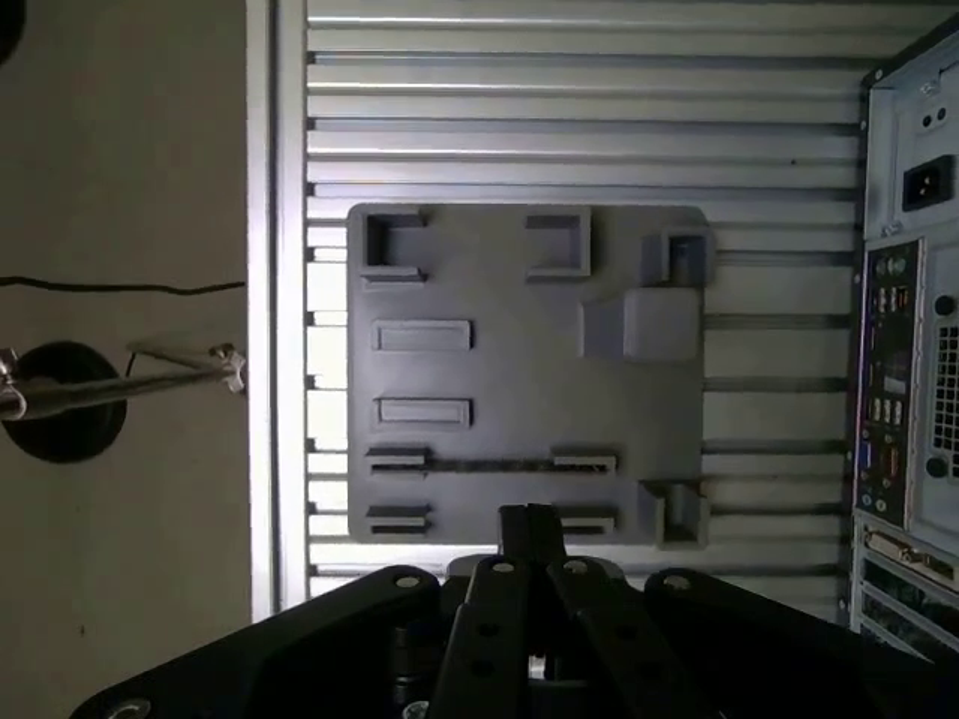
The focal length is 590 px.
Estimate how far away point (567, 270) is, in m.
0.322
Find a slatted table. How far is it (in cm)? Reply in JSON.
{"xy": [598, 90], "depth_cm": 35.9}
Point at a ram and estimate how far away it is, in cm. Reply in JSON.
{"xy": [493, 465], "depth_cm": 36.0}
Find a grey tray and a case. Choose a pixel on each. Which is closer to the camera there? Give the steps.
Grey tray: pixel (508, 376), depth: about 35.8 cm
Case: pixel (905, 298), depth: about 31.9 cm
Comparison: 31.9 < 35.8
Closer to the camera: case
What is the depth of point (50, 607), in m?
1.161
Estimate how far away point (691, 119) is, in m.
0.359
